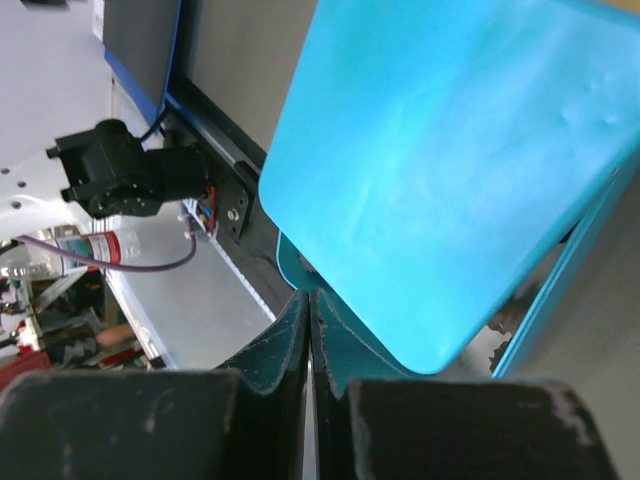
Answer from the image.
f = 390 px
Where along the depth axis is the point at (86, 24), counting from the camera?
Answer:
Approx. 22.5 inches
Which is nearer in depth, the point at (49, 185) or the point at (177, 214)?
Answer:
The point at (49, 185)
Depth to the point at (357, 38), please.
Answer:
Approx. 8.1 inches
